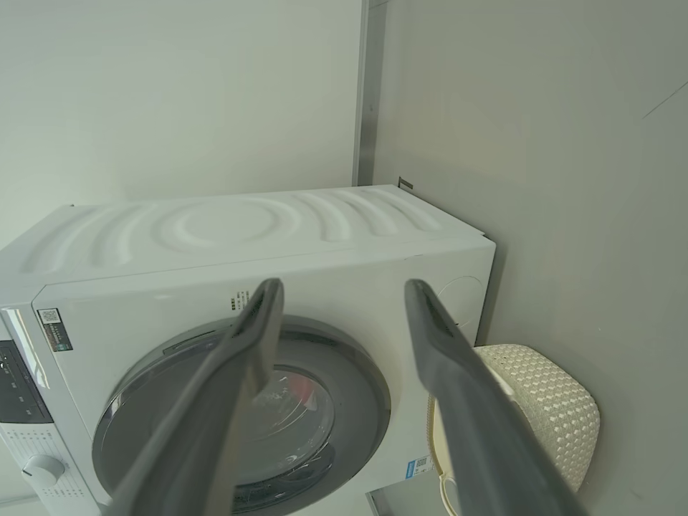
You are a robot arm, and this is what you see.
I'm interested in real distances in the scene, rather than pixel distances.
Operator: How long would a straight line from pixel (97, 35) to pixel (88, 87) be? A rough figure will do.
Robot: 0.09 meters
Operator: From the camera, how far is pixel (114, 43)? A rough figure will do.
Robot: 0.57 meters
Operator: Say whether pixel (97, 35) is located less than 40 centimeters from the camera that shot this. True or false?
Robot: False
